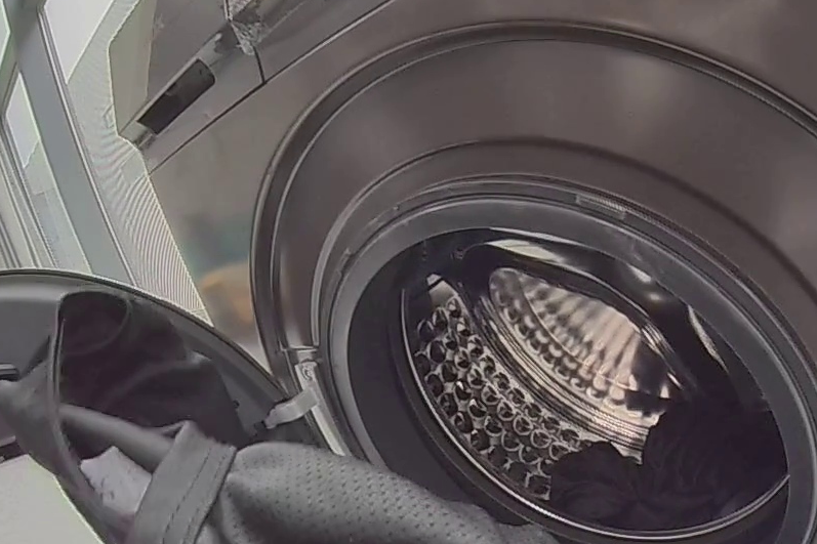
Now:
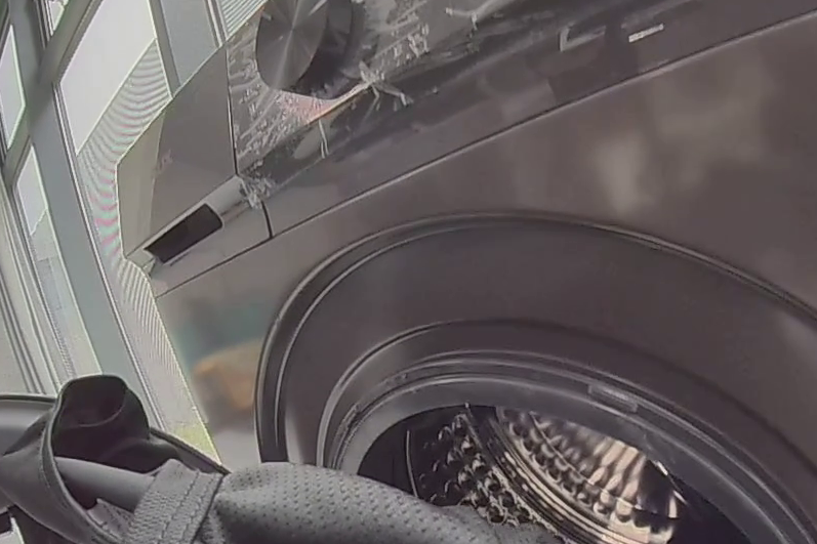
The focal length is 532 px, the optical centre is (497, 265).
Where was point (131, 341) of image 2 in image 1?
[130, 264]
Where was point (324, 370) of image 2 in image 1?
[318, 218]
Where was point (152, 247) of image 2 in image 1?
[145, 117]
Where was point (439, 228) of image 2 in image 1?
[429, 49]
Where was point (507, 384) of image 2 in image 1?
[498, 204]
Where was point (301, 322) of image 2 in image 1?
[295, 169]
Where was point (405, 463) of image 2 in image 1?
[400, 325]
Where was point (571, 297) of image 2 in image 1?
[559, 108]
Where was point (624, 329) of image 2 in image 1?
[612, 137]
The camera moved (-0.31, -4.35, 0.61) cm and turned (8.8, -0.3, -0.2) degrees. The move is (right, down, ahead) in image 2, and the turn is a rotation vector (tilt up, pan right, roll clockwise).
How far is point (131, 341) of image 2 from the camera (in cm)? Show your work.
Match in image 1: (130, 264)
Lens distortion: too large to triangulate
Depth by eye ≈ 206.1 cm
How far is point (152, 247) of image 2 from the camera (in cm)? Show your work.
Match in image 1: (145, 117)
Lens distortion: too large to triangulate
Depth by eye ≈ 35.9 cm
